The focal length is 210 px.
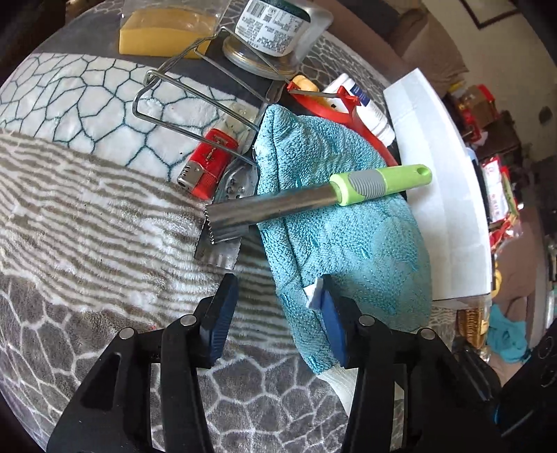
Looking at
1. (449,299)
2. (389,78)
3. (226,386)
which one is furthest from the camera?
(389,78)

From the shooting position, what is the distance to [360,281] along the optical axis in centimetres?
11.7

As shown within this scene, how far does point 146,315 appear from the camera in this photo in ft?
0.296

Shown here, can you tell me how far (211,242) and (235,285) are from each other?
0.085ft

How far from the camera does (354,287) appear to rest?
0.116m

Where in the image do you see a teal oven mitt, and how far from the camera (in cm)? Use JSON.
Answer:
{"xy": [348, 244], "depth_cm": 12.3}

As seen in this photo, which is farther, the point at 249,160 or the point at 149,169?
the point at 249,160

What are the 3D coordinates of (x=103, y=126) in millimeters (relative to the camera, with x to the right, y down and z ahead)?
(-111, -63, 94)

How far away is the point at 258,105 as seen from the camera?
0.524 ft

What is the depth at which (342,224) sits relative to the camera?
0.127m

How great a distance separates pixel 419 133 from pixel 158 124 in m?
0.316

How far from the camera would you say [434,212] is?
0.198 meters

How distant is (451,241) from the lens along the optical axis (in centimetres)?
16.9

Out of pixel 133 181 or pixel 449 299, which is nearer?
pixel 133 181

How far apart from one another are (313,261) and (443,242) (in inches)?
6.57

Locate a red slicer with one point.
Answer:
[334, 111]

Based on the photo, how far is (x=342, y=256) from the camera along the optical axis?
121 mm

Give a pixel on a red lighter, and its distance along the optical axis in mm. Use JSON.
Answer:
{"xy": [208, 163], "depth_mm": 118}

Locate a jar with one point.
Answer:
(274, 24)

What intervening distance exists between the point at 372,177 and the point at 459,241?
0.135m

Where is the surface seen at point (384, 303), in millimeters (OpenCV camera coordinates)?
(66, 48, 113)
